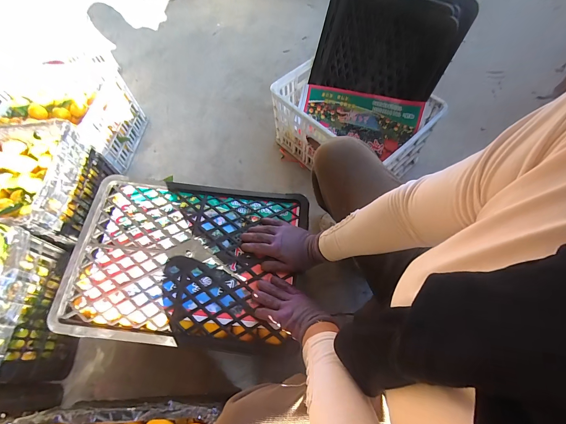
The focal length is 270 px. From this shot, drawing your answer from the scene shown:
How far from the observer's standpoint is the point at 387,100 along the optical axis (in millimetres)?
844

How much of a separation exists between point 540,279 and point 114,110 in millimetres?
1275

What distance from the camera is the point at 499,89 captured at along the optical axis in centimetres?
126.0

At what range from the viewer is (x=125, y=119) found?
1.11m

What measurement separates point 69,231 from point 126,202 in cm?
30.7

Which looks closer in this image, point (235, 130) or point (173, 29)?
point (235, 130)

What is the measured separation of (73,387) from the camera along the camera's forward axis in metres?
0.77

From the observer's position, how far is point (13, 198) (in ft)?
2.59

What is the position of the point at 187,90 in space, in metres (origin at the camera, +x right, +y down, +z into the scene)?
(-0.503, -0.640, 1.444)

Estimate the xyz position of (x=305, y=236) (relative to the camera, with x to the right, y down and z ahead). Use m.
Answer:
(0.046, 0.051, 0.567)

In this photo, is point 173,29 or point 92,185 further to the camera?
point 173,29

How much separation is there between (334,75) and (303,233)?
649 mm

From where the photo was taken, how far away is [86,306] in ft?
1.82

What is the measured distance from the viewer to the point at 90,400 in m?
0.74

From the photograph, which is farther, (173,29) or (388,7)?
(173,29)

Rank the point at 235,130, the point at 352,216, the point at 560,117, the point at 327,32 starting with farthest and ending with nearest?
the point at 235,130, the point at 327,32, the point at 352,216, the point at 560,117

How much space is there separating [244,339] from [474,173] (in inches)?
18.31

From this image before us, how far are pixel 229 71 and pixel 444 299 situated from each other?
4.970 ft

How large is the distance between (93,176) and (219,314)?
0.72 metres

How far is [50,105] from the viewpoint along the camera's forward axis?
1.08m

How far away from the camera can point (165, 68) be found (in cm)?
148.9

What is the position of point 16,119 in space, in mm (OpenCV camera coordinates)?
(-1016, -352, 1044)

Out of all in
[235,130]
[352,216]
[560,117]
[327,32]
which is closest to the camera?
[560,117]
